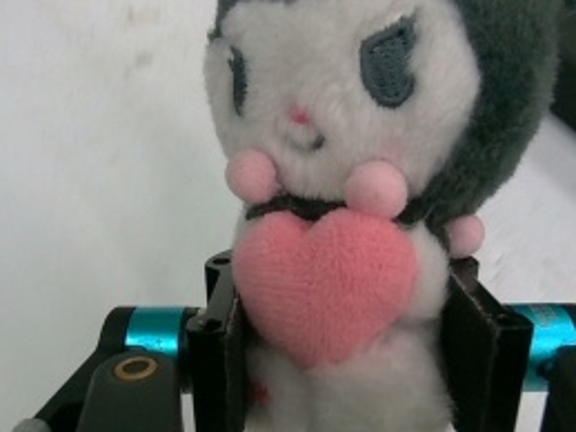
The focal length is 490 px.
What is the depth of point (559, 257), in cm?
19.9
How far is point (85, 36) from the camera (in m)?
0.245
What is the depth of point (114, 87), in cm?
23.2
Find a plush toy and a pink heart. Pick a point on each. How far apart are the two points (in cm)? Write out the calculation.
Plush toy: pixel (379, 94), depth ≈ 7.2 cm
Pink heart: pixel (323, 272), depth ≈ 7.6 cm
Gap in the image plane ≈ 2.8 cm
Depth gap = 7.6 - 7.2 = 0.4 cm
Distance = √(gap in the image plane² + depth gap²) = √(2.8² + 0.4²) = 2.8 cm
